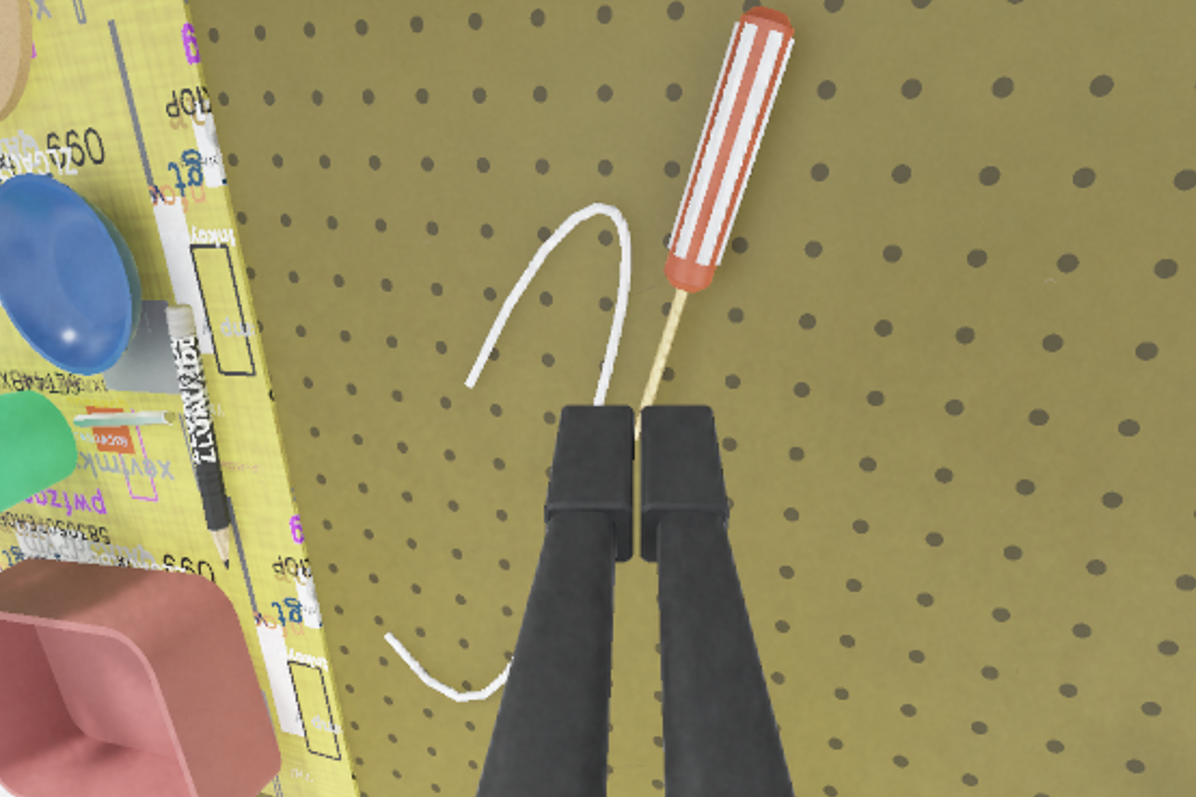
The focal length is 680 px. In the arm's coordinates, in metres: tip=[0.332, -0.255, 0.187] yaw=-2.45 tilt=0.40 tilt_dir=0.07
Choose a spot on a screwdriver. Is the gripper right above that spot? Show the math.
Screwdriver: at (722, 165)
Where the gripper would land: (759, 291)
Offset right in the image: about -0.010 m
Offset up in the image: about 0.037 m
Image right, in the arm's axes = (cos(yaw), sin(yaw)) = (cos(-2.45), sin(-2.45)) = (-0.770, -0.638)
Image up, in the arm's axes = (-sin(yaw), cos(yaw)) = (0.638, -0.770)
Move = offset right * image right + offset up * image up = -0.010 * (-0.770, -0.638) + 0.037 * (0.638, -0.770) = (0.031, -0.022) m
New position = tip + move = (0.332, -0.255) + (0.031, -0.022) = (0.363, -0.277) m
Length of the move = sqrt(0.031^2 + (-0.022)^2) = 0.038 m
Lined up (within 0.02 m)? 0.038 >= 0.02, so no
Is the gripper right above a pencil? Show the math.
Pencil: at (199, 424)
Where the gripper would land: (759, 291)
Offset right in the image: about -0.235 m
Offset up in the image: about -0.074 m
Image right, in the arm's axes = (cos(yaw), sin(yaw)) = (cos(-2.45), sin(-2.45)) = (-0.770, -0.638)
Image up, in the arm's axes = (-sin(yaw), cos(yaw)) = (0.638, -0.770)
Move = offset right * image right + offset up * image up = -0.235 * (-0.770, -0.638) + (-0.074) * (0.638, -0.770) = (0.134, 0.207) m
New position = tip + move = (0.332, -0.255) + (0.134, 0.207) = (0.466, -0.048) m
Length of the move = sqrt(0.134^2 + 0.207^2) = 0.247 m
Lined up (within 0.02 m)? 0.247 >= 0.02, so no
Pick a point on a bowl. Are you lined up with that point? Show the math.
Bowl: at (61, 273)
Where the gripper would land: (759, 291)
Offset right in the image: about -0.306 m
Offset up in the image: about -0.014 m, ignoring height (the point only appears above the landing spot because of the viewpoint)
Image right, in the arm's axes = (cos(yaw), sin(yaw)) = (cos(-2.45), sin(-2.45)) = (-0.770, -0.638)
Image up, in the arm's axes = (-sin(yaw), cos(yaw)) = (0.638, -0.770)
Move = offset right * image right + offset up * image up = -0.306 * (-0.770, -0.638) + (-0.014) * (0.638, -0.770) = (0.227, 0.206) m
New position = tip + move = (0.332, -0.255) + (0.227, 0.206) = (0.559, -0.049) m
Length of the move = sqrt(0.227^2 + 0.206^2) = 0.307 m
Lined up (within 0.02 m)? 0.307 >= 0.02, so no
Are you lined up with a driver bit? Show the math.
Driver bit: at (126, 420)
Where the gripper would land: (759, 291)
Offset right in the image: about -0.283 m
Offset up in the image: about -0.080 m
Image right, in the arm's axes = (cos(yaw), sin(yaw)) = (cos(-2.45), sin(-2.45)) = (-0.770, -0.638)
Image up, in the arm's axes = (-sin(yaw), cos(yaw)) = (0.638, -0.770)
Move = offset right * image right + offset up * image up = -0.283 * (-0.770, -0.638) + (-0.080) * (0.638, -0.770) = (0.167, 0.242) m
New position = tip + move = (0.332, -0.255) + (0.167, 0.242) = (0.499, -0.013) m
Length of the move = sqrt(0.167^2 + 0.242^2) = 0.294 m
Lined up (within 0.02 m)? 0.294 >= 0.02, so no
